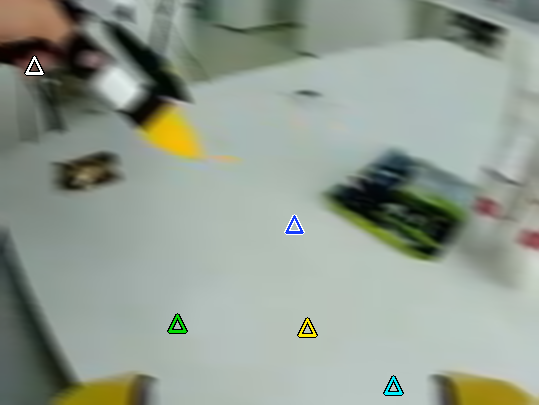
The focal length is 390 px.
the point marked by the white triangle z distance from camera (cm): 24.9
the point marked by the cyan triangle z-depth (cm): 21.2
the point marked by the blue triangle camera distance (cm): 32.7
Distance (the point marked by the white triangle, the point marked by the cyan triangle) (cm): 33.7
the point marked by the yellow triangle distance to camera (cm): 24.6
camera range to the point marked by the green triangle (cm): 24.1
